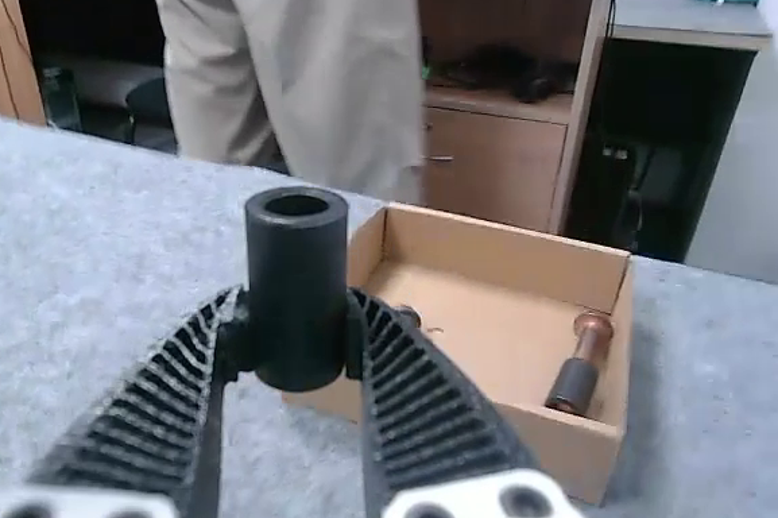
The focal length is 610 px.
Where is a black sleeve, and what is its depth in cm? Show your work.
Position in the image: (297, 286)
Opposite edges: (291, 186), (291, 391)
Apparent span = 391 - 186 = 205 px
Real span ≈ 4.1 cm
Depth = focal length × real span / apparent span = 610 × 4.1 / 205 = 12.2 cm
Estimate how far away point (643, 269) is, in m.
0.404
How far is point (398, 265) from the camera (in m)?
0.417
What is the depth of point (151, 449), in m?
0.088
